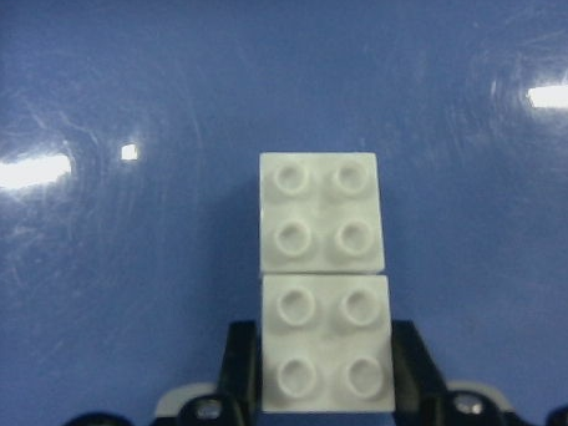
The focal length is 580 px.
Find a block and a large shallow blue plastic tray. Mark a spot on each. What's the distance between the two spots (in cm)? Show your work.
Block: pixel (328, 356), depth ≈ 14.0 cm
Large shallow blue plastic tray: pixel (197, 10), depth ≈ 19.4 cm
Gap across the image ≈ 10.5 cm
Depth gap = 19.4 - 14.0 = 5.4 cm
Total distance = √(gap across the image² + depth gap²) = √(10.5² + 5.4²) = 11.8 cm
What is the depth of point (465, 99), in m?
0.188
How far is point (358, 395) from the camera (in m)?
0.135
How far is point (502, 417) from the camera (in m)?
0.108
